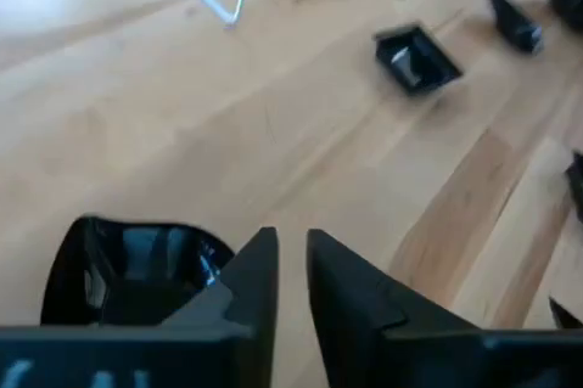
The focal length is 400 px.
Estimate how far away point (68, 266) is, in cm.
16.3
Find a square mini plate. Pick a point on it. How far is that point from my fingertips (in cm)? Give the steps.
Where the fingertips would meet: pixel (298, 250), depth: about 11.0 cm
Square mini plate: pixel (409, 54), depth: about 32.7 cm
Ahead = object depth - fingertip depth = 32.7 - 11.0 = 21.7 cm
Right of the fingertips: about 11.3 cm
Down from the fingertips: about -12.5 cm
Total distance = sqrt(ahead^2 + right^2 + down^2) = sqrt(21.7^2 + 11.3^2 + (-12.5)^2) = 27.5 cm
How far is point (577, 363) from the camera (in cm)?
3.6
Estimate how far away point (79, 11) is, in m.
0.252
